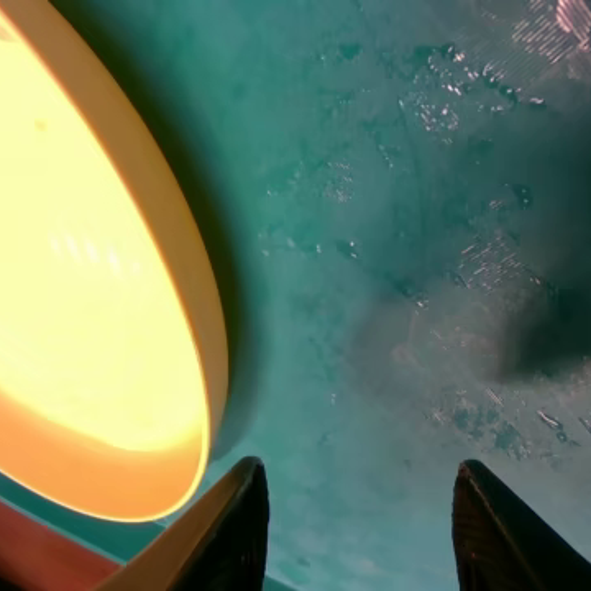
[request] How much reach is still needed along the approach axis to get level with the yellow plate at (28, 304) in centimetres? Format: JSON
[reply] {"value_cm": 8}
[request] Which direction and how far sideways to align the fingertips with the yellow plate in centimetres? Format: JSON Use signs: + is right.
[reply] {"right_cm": -11}
